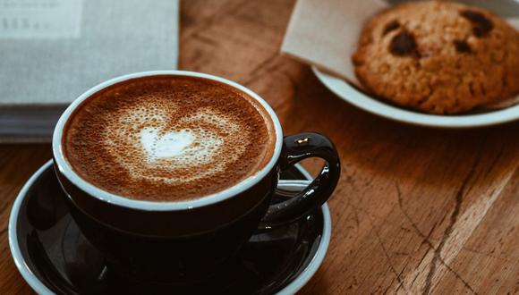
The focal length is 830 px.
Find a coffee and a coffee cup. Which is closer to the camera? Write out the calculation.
Coffee: at (168, 138), depth ≈ 35.1 cm
Coffee cup: at (167, 202), depth ≈ 31.6 cm
Depths: 31.6 < 35.1
Closer: coffee cup
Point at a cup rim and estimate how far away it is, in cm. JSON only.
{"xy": [152, 204], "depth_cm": 31.2}
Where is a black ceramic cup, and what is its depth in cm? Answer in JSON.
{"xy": [192, 221], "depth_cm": 31.7}
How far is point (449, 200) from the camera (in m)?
0.43
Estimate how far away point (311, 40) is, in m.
0.52
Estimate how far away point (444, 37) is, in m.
0.50
